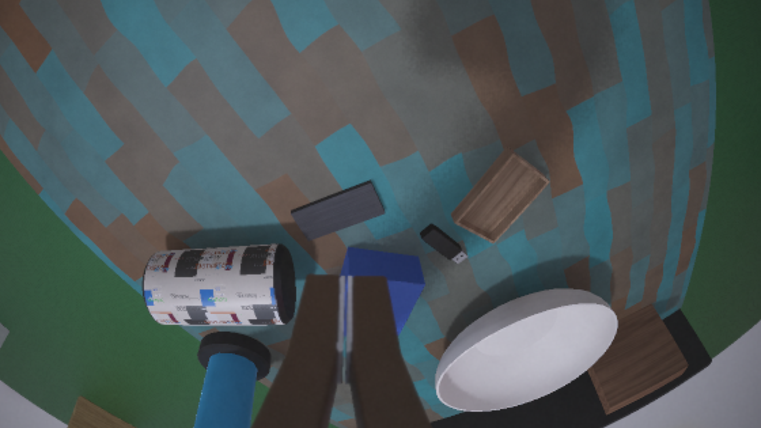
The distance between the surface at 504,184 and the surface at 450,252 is 8 cm.
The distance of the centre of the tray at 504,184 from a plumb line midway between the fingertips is 15 cm.
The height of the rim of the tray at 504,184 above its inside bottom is 1 cm.
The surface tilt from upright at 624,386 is 0 deg.
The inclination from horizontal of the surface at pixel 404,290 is 1 deg.
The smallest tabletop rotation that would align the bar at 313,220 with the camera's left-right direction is 20 deg.
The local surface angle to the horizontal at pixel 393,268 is 90 deg.
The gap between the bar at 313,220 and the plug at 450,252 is 4 cm.
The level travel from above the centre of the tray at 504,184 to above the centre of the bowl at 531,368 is 21 cm.
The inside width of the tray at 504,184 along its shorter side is 4 cm.
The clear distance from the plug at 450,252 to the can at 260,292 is 11 cm.
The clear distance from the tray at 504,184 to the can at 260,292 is 14 cm.
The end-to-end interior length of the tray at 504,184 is 7 cm.
